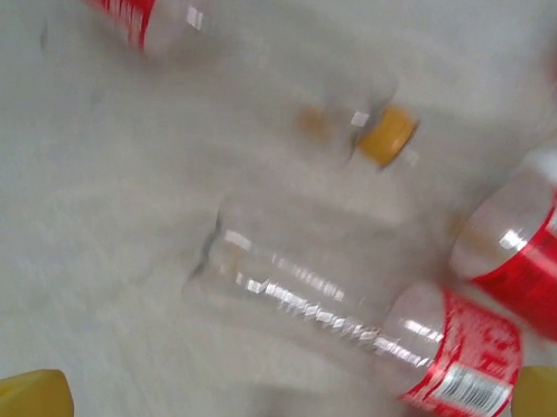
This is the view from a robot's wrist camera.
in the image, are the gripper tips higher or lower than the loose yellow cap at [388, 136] Lower.
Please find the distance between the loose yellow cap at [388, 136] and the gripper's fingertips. Approx. 16.1 cm.
